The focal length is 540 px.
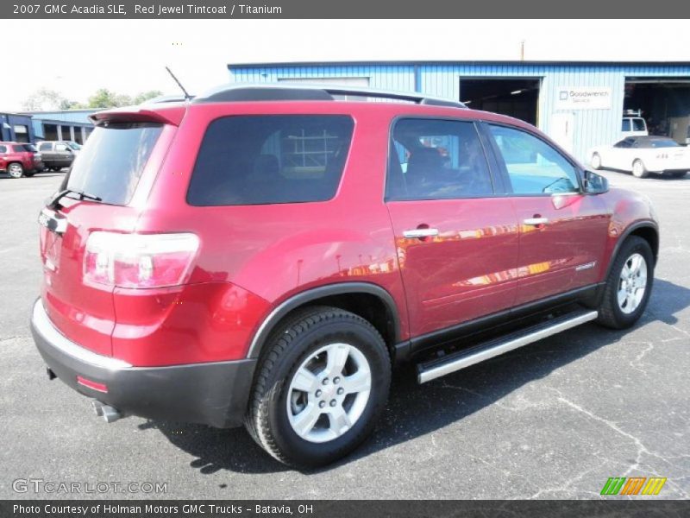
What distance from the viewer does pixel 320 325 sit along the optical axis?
2621 mm

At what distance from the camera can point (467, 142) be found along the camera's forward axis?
353 cm

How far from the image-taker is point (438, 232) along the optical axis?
10.1 feet

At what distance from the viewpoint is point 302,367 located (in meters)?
2.64

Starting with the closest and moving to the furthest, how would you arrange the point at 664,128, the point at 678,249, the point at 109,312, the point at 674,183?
the point at 109,312
the point at 678,249
the point at 674,183
the point at 664,128

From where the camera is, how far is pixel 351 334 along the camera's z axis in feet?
8.99

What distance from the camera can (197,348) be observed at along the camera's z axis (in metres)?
2.35

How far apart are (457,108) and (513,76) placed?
73.9 ft

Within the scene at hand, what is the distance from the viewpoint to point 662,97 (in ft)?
108

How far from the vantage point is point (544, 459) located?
2816 millimetres

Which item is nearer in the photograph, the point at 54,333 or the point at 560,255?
the point at 54,333

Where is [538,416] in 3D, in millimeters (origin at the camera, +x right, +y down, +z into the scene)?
(1174, 954, 3256)

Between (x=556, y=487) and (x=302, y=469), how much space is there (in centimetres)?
125

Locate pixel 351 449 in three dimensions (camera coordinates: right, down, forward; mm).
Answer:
(35, 1018, 2873)

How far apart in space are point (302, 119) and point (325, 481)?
1.84 metres

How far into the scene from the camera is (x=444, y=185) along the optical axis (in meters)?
3.28

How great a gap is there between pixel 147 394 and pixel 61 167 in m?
31.8

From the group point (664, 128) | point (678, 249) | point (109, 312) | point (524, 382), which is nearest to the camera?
point (109, 312)

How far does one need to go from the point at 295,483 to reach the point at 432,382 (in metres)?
1.43

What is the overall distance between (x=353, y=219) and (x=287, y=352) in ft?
2.46

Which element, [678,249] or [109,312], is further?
[678,249]

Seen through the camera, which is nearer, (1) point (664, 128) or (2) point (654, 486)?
(2) point (654, 486)

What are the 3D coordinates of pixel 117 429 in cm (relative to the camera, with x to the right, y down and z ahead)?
(-134, 101, 317)
